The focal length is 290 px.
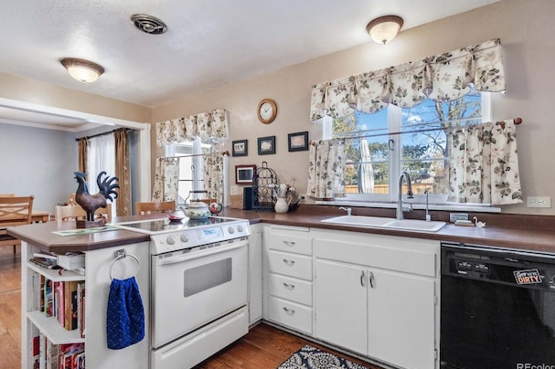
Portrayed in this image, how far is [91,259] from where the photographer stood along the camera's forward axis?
4.75ft

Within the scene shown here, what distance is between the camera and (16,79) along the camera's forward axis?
129 inches

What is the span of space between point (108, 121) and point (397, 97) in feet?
12.5

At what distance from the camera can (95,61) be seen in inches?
115

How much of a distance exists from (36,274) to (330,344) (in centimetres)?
199

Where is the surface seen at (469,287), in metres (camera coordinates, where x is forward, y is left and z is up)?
(1.50, -1.02, -0.55)

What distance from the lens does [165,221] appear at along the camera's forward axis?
2187 mm

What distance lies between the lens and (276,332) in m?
2.33

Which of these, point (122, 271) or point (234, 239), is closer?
point (122, 271)

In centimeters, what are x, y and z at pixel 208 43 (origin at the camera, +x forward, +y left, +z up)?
(254, 61, 126)

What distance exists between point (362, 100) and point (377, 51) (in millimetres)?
443

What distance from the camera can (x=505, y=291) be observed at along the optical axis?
141cm

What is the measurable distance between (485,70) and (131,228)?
2.57 meters

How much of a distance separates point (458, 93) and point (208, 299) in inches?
89.9

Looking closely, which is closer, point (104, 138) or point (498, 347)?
point (498, 347)

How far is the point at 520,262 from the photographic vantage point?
4.49 feet

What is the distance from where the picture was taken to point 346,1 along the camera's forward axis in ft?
6.32

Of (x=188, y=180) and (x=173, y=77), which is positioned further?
(x=188, y=180)

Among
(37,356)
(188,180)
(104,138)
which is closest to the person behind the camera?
(37,356)

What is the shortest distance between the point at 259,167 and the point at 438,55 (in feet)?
6.58

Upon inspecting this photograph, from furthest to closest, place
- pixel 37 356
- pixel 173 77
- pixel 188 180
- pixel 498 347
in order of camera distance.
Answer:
pixel 188 180, pixel 173 77, pixel 37 356, pixel 498 347

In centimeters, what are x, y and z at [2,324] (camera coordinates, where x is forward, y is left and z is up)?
(243, 228, -117)

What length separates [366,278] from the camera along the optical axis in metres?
1.86
